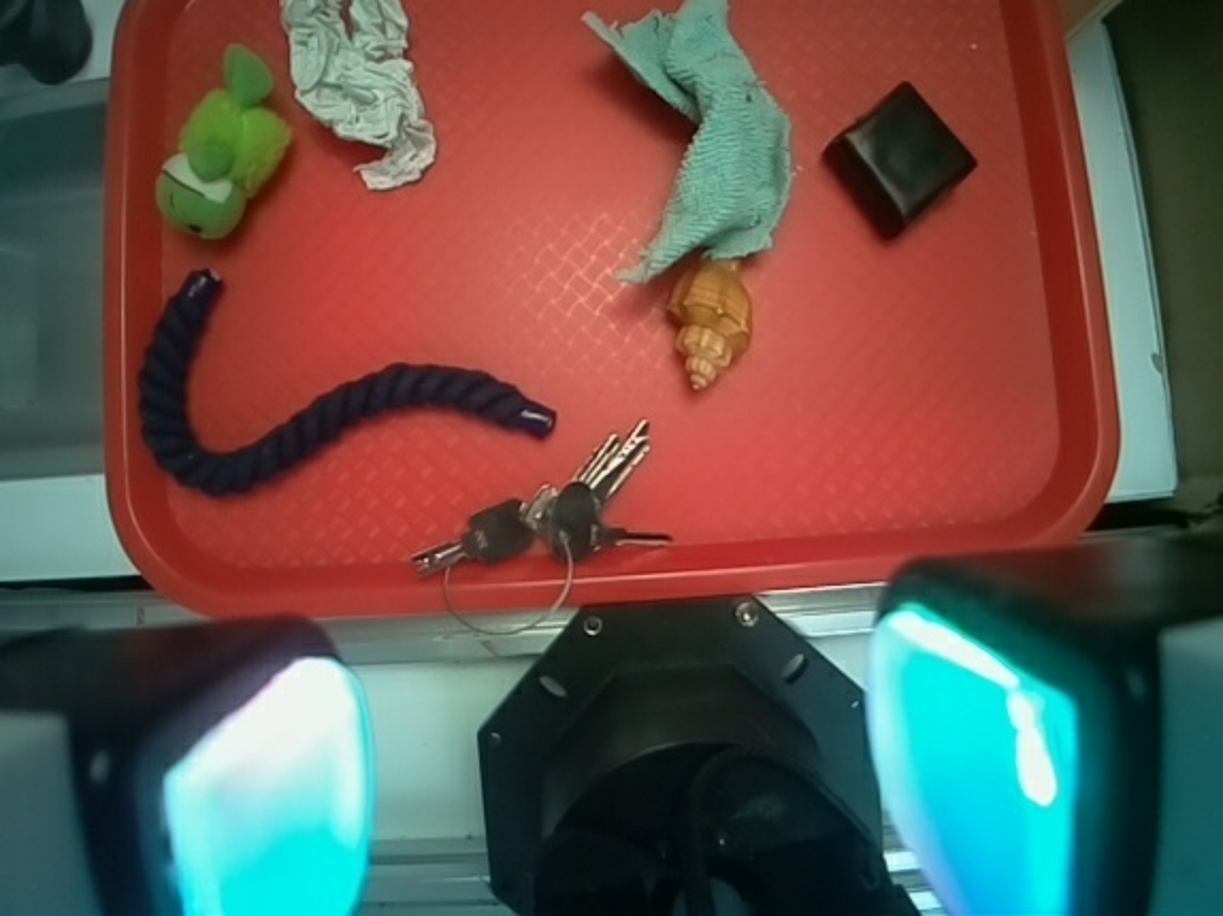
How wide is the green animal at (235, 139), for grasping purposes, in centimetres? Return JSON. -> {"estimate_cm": 3.6}
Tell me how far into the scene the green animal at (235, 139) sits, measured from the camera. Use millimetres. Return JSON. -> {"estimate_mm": 258}
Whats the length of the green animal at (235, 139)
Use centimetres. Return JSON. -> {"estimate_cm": 6.8}
